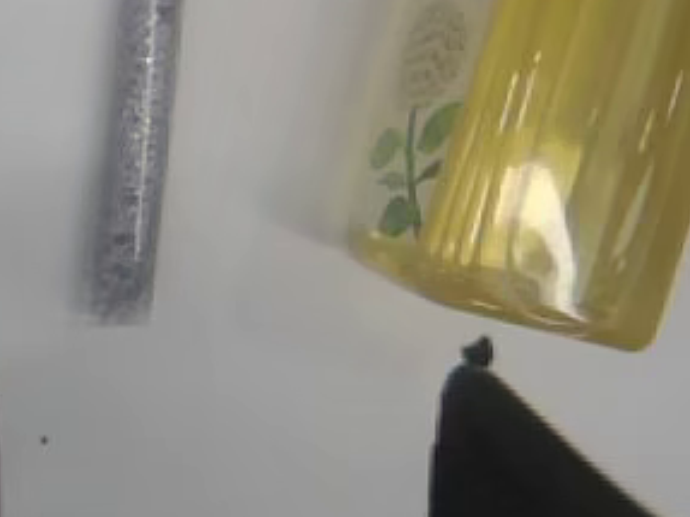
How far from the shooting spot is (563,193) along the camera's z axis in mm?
241

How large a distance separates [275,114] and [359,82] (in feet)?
0.07

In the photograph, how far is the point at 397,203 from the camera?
0.25m

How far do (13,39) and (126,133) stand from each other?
32 mm

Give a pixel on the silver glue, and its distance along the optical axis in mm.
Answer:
[143,63], 251 mm

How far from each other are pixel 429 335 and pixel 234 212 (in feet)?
0.20

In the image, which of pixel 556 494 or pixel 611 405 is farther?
pixel 611 405

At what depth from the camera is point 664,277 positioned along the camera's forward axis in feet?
0.83

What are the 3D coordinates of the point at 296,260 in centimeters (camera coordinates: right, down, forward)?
(-1.1, 0.1, 28.4)

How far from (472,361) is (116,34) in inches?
4.77

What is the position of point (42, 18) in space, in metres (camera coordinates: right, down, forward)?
(-0.066, -0.053, 0.251)

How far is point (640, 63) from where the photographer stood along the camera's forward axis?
0.24 m

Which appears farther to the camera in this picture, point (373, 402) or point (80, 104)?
point (373, 402)

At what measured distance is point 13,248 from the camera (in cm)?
25.9

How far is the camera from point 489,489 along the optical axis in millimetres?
105

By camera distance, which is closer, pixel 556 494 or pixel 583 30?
pixel 556 494

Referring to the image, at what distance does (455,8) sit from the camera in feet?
0.81

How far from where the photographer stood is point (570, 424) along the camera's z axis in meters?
0.32
